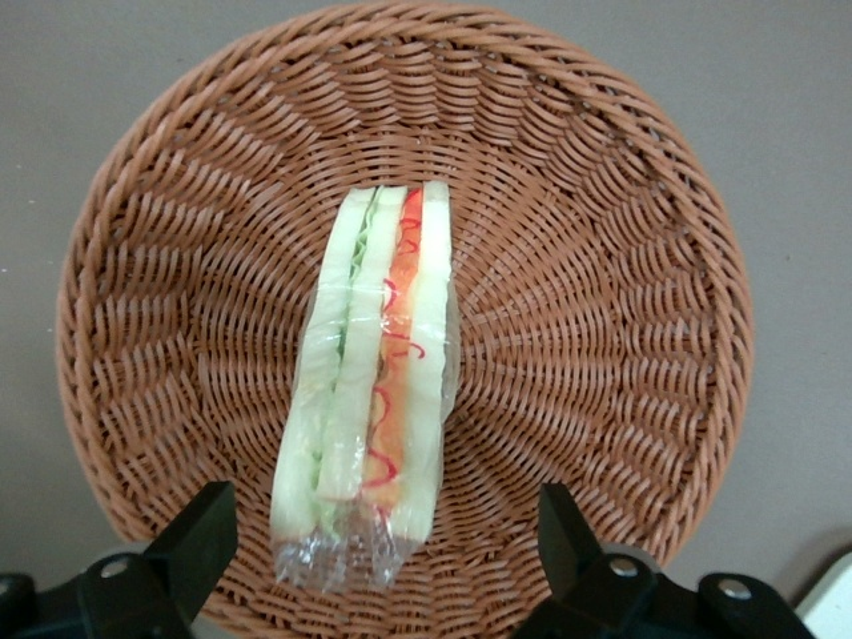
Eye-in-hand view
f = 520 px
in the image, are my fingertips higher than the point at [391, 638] Yes.
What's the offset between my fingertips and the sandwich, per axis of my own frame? Estimate: 0.2 inches left, 1.3 inches up and 0.4 inches forward.
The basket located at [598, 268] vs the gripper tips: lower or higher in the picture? In the picture, the basket located at [598, 268] appears higher than the gripper tips.
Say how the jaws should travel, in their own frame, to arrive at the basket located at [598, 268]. It needs 3.7 inches right, 2.6 inches up and 3.9 inches forward.
